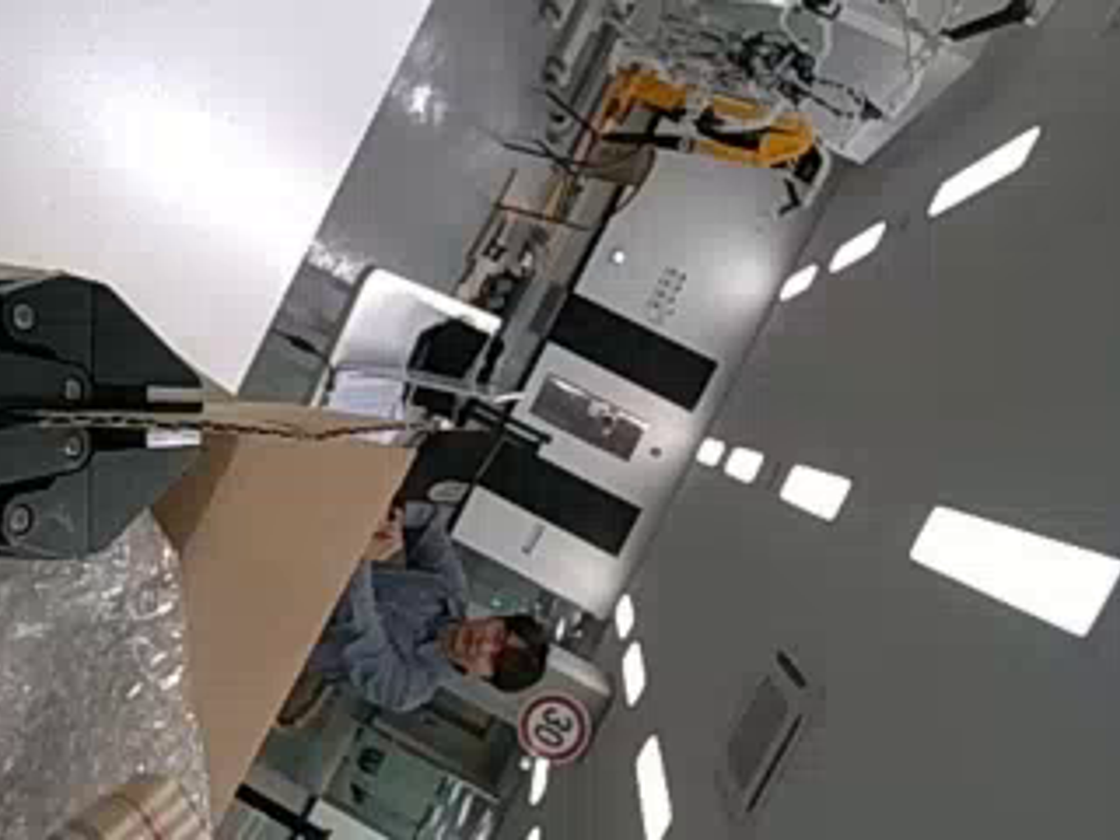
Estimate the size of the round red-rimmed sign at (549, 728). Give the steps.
True size ≈ 44.4 cm
Edge pixels: (519, 728), (589, 728)
Apparent size = 589 - 519 = 70 px
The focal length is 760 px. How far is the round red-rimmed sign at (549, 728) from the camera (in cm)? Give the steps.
Depth = focal length * true size / apparent size = 760 * 44.4 / 70 = 482.1 cm
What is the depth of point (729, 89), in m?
5.068
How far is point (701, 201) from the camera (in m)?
9.986
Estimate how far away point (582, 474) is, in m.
10.657
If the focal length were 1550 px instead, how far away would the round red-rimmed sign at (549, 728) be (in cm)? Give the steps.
Depth = focal length * true size / apparent size = 1550 * 44.4 / 70 = 983.1 cm
